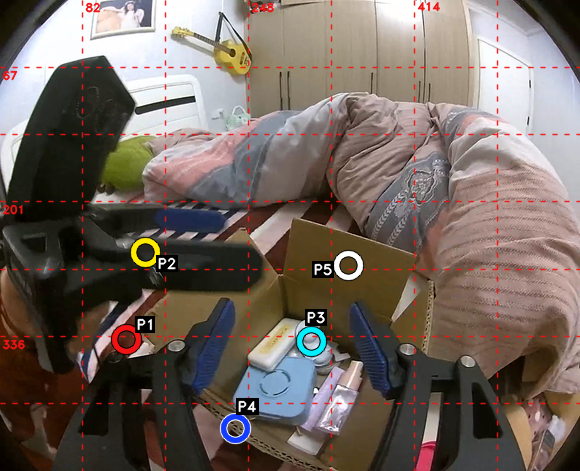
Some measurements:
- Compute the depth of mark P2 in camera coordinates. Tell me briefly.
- Estimated at 6.1 cm.
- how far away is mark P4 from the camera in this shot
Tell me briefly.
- Roughly 12.4 cm from the viewpoint.
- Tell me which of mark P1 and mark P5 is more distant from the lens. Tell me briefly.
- Mark P1, by depth.
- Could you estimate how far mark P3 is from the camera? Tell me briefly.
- About 26.4 cm from the camera.
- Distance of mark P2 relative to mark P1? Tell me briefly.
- Best guess: 37.5 cm.
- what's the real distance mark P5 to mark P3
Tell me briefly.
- Approximately 11.6 cm.
